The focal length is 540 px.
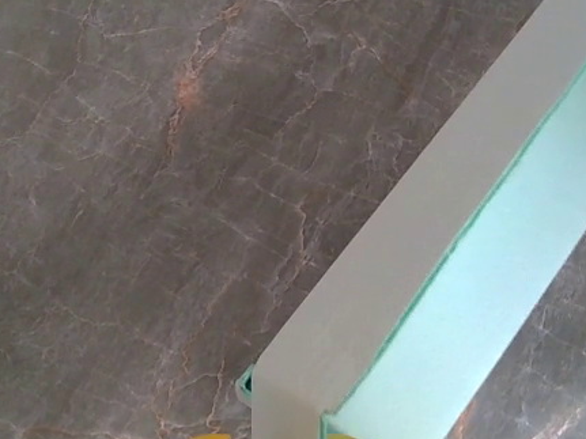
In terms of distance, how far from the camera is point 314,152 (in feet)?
0.783

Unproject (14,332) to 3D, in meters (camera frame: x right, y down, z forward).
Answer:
(-0.108, 0.044, 0.199)

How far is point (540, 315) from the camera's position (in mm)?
230

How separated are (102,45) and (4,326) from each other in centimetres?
12.9

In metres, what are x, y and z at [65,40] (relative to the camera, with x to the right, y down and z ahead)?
(-0.101, -0.080, 0.239)

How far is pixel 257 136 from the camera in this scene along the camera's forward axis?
0.779ft

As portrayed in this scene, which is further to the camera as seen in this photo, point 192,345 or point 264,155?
point 264,155

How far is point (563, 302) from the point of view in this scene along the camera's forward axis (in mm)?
233

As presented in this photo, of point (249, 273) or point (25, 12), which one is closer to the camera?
point (249, 273)

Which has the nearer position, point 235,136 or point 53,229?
point 53,229

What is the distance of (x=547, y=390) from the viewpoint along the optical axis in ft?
0.723

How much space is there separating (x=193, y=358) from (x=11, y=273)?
3.15 inches

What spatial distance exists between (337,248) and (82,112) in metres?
0.124

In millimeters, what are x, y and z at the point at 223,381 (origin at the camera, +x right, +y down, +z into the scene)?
(-27, 63, 205)

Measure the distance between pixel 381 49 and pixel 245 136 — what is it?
7.9 centimetres

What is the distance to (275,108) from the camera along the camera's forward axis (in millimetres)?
243

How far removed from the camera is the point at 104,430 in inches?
7.61

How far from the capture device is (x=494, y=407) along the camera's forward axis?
21.6cm

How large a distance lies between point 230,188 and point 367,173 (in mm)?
61

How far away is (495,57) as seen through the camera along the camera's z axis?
0.872 ft
